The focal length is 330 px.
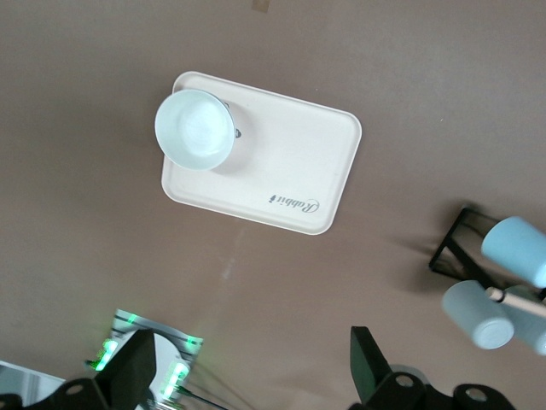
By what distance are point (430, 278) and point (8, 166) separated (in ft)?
2.644

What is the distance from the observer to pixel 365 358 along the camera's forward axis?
0.400ft

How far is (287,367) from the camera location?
2.410 ft

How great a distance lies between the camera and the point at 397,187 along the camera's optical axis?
566 millimetres

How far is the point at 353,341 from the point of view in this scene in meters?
0.142

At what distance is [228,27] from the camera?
48.8 cm

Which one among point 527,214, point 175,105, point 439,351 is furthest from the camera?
point 439,351

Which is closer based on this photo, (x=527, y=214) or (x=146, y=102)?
(x=146, y=102)

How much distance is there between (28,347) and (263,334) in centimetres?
55.0

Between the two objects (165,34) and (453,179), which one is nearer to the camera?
(165,34)

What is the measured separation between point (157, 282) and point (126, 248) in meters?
0.091

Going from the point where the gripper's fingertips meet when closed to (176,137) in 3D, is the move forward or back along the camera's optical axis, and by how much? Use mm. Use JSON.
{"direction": "forward", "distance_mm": 361}

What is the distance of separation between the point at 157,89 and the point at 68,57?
14.5cm

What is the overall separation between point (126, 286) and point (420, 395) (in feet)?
2.245

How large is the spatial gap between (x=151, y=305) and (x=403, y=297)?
1.693ft

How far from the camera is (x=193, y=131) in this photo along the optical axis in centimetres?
53.2

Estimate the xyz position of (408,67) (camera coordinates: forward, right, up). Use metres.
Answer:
(0.495, 0.200, 0.213)

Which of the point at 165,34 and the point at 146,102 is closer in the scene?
the point at 165,34

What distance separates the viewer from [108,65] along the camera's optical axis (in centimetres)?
51.7

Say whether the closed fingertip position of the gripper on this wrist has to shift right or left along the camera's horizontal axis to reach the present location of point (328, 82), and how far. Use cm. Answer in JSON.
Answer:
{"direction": "right", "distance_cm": 9.1}

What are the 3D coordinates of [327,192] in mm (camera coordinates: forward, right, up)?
(575, 89, 28)

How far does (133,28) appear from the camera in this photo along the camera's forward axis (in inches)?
19.50

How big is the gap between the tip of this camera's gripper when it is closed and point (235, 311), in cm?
54.7

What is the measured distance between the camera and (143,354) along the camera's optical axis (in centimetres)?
13.8

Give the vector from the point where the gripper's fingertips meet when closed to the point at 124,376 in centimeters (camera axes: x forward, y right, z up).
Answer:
(-4.6, -4.5, 0.2)

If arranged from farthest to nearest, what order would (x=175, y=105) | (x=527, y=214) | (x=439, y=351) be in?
(x=439, y=351) → (x=527, y=214) → (x=175, y=105)

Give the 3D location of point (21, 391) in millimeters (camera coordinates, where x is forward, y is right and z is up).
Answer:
(812, -626, -451)
